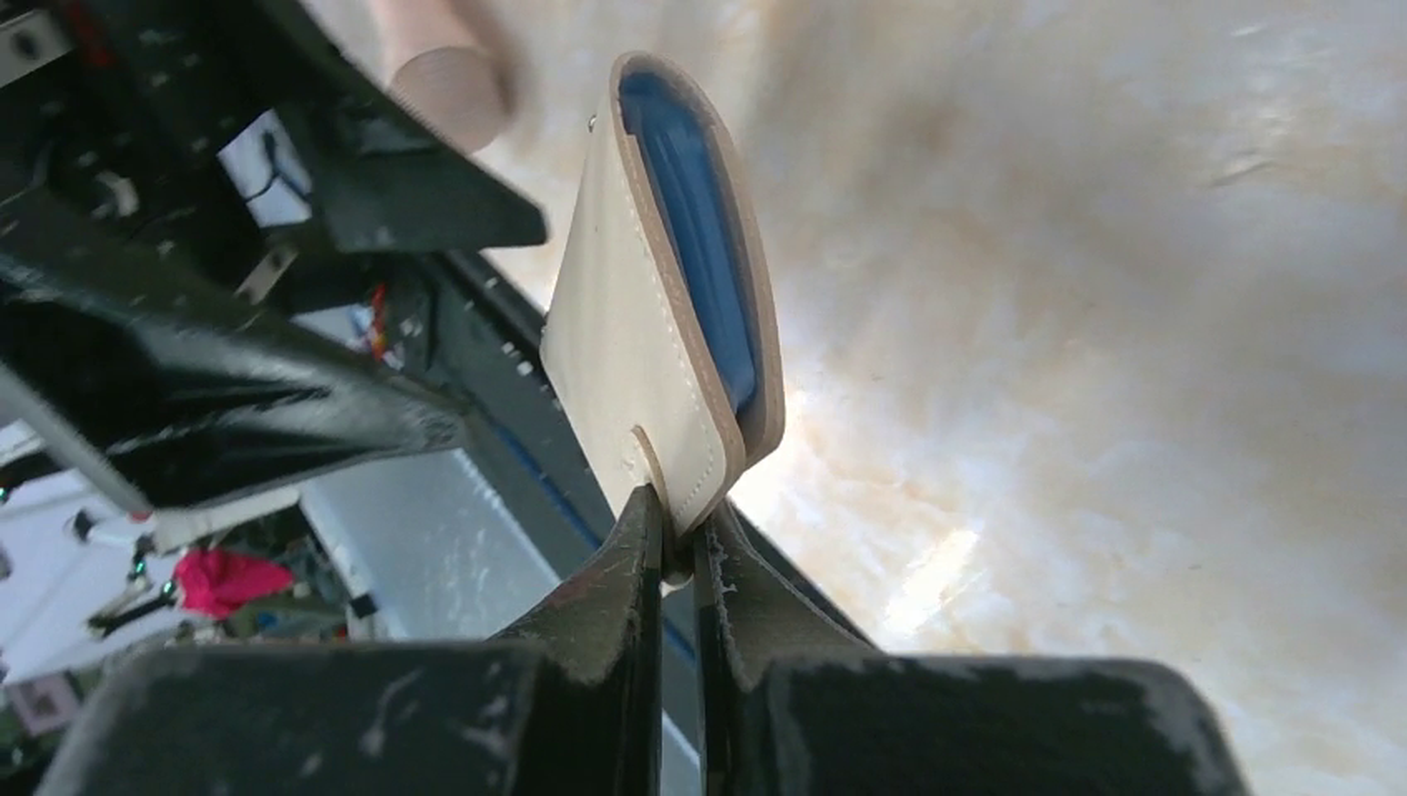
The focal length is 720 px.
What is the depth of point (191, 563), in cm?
254.2
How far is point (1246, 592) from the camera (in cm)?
17.0
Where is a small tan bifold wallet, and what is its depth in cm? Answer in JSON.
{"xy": [661, 357], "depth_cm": 11.8}
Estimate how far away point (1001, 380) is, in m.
0.201
